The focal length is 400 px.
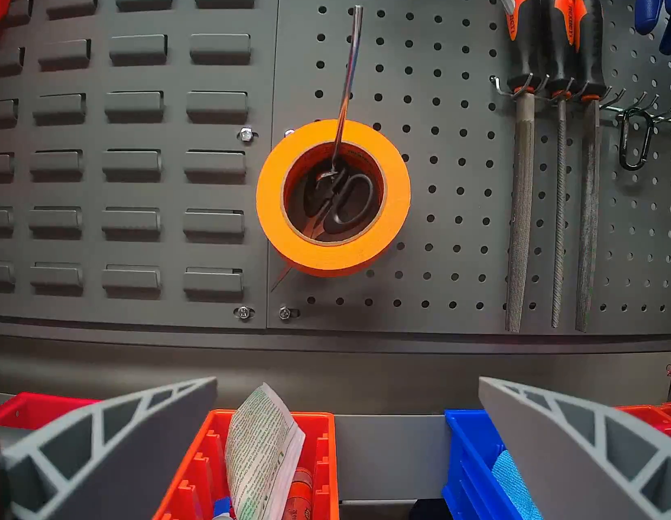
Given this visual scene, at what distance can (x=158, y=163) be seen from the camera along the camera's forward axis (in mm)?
336

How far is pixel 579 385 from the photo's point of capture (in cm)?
43.6

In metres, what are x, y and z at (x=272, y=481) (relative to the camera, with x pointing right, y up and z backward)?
(-0.037, -0.128, -0.217)

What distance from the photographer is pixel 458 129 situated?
0.341 meters

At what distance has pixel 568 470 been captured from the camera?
67mm

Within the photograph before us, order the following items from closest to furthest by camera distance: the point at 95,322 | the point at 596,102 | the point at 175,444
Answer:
the point at 175,444 → the point at 596,102 → the point at 95,322

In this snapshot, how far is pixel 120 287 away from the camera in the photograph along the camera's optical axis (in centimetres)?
34.4

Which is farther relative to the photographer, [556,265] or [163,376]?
[163,376]

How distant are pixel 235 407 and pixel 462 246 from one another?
1.065 ft

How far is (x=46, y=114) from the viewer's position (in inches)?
12.97

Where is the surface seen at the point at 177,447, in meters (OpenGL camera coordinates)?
(-0.037, -0.043, -0.087)

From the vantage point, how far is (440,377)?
457 millimetres

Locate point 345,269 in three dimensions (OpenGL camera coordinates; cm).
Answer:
(0.7, -0.7, -28.7)

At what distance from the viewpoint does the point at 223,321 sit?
0.349 meters

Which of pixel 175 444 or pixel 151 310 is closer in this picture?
pixel 175 444

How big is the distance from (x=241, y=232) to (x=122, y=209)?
0.106 m

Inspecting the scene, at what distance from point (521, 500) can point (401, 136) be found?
294 millimetres

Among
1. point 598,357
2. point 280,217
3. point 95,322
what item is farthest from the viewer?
point 598,357

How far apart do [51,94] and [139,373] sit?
1.036ft

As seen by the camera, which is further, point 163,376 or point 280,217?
point 163,376

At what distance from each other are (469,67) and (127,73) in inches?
11.80

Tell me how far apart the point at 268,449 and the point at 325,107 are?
271 millimetres

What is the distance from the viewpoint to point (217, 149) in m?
0.337
